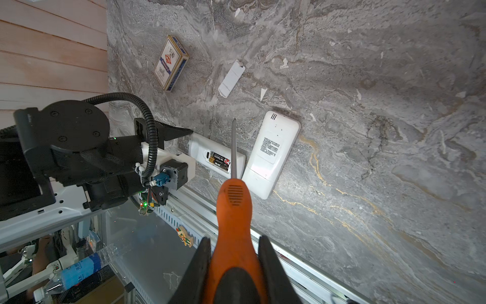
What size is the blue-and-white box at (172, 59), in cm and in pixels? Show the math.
True span ~ 9.2 cm
Edges: (162, 86), (179, 43)
Span in pixels = sqrt((179 - 162)**2 + (86 - 43)**2) = 46 px
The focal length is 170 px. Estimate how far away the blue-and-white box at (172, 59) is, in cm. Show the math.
Distance = focal length * true span / span in pixels = 170 * 9.2 / 46 = 34.0 cm
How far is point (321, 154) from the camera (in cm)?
23.5
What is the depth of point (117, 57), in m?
0.51
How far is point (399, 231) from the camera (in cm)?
20.1
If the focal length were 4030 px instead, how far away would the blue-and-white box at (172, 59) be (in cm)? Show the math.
Distance = focal length * true span / span in pixels = 4030 * 9.2 / 46 = 806.0 cm
